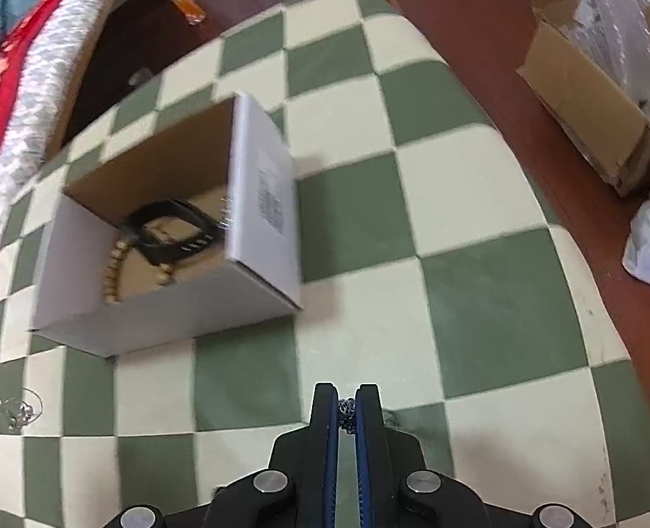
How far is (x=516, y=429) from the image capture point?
0.182 metres

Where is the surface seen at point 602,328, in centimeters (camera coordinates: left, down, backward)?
(-14.1, 3.1, -18.4)

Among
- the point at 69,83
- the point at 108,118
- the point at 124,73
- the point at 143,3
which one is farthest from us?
the point at 143,3

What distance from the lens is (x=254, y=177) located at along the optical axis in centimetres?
22.7

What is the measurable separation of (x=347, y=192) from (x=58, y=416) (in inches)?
11.96

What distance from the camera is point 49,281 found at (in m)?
0.269

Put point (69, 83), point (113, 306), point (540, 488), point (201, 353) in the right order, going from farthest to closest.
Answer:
point (69, 83), point (201, 353), point (113, 306), point (540, 488)

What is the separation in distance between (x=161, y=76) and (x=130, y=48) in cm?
158.0

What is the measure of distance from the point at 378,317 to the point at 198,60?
0.366 metres

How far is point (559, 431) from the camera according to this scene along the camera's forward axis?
173 millimetres

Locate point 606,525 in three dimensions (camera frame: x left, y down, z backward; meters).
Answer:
(-0.134, 0.124, -0.143)

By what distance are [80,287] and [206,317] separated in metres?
0.134

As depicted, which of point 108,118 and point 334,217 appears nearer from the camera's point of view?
point 334,217

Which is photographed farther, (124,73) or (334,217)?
(124,73)

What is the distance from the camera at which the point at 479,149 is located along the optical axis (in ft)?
0.826

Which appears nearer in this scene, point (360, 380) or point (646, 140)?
point (360, 380)

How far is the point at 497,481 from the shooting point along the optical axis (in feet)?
0.574

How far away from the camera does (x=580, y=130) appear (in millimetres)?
594

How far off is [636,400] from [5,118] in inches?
39.83

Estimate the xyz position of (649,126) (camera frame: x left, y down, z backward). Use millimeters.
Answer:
(-449, -202, -450)

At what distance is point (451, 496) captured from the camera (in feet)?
0.217

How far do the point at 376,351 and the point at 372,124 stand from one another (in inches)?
6.28

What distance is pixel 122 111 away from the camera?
453mm
